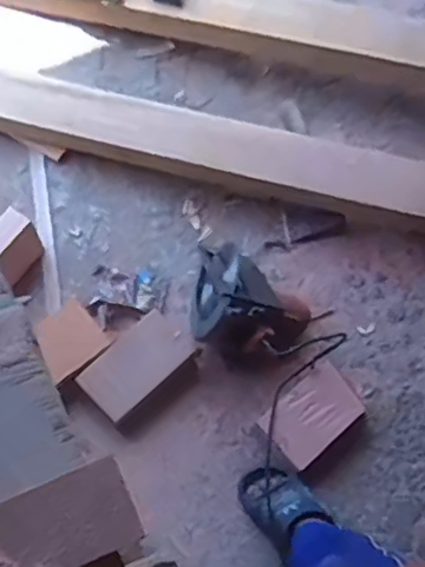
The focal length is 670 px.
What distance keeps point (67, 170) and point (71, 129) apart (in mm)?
85

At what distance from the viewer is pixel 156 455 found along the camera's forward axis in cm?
127.1

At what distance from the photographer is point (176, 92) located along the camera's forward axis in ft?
5.398

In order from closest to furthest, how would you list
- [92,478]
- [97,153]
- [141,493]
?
[92,478]
[141,493]
[97,153]

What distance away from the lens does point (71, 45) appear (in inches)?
63.89

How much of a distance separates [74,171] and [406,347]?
801 millimetres

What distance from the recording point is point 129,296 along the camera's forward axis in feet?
4.542

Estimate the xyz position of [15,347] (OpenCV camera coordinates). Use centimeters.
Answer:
(-19.1, 6.3, 63.5)

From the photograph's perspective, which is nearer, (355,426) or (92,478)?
(92,478)

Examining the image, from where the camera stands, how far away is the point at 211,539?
123.2cm

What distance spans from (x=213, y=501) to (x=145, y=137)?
777 mm

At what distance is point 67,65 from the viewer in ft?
5.348

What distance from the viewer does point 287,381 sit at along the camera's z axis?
1.351 m

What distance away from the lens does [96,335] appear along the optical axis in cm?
132.4

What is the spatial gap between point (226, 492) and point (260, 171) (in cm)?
67.6

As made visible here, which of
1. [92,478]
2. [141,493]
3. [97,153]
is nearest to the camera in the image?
[92,478]

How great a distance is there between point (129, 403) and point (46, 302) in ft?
0.932

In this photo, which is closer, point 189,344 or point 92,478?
point 92,478

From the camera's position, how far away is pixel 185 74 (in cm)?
163.5

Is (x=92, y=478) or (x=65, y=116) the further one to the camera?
(x=65, y=116)

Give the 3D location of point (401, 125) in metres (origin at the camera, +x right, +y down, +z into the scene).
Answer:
(0.421, -0.343, 1.647)

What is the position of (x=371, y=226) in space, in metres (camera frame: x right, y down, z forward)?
(0.325, -0.107, 1.474)

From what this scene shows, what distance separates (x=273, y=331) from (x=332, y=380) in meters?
0.182
